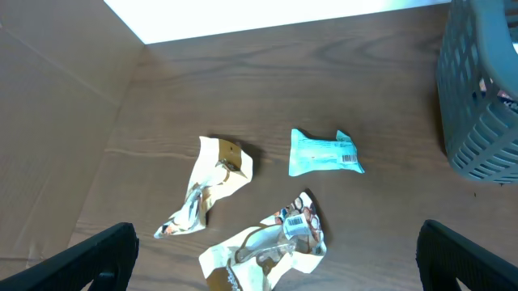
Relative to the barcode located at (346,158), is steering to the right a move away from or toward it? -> Toward.
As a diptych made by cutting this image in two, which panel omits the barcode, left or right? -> Left.
